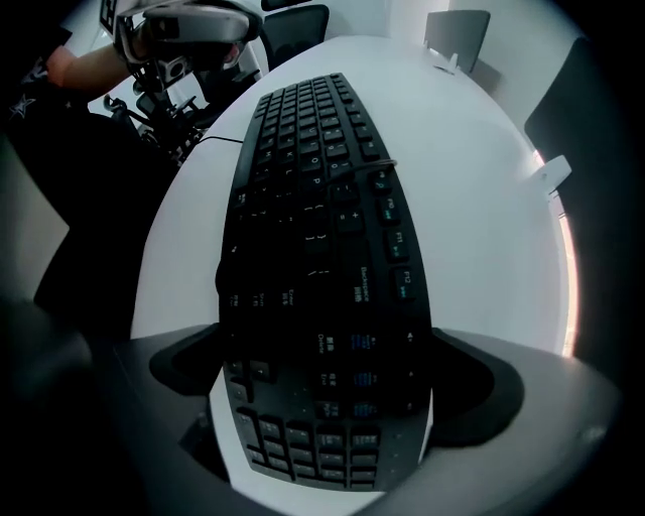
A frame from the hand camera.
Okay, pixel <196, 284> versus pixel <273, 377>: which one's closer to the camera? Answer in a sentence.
The nearer one is pixel <273, 377>.

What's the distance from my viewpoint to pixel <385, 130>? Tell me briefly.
Estimated at 130 millimeters.

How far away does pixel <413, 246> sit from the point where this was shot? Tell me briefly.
90 millimeters.

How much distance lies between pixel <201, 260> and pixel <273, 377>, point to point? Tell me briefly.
About 119 millimeters, straight-line.

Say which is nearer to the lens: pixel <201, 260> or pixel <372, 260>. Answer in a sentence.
It looks like pixel <372, 260> is nearer.

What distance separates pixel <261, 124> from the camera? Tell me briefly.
135 millimeters, roughly.

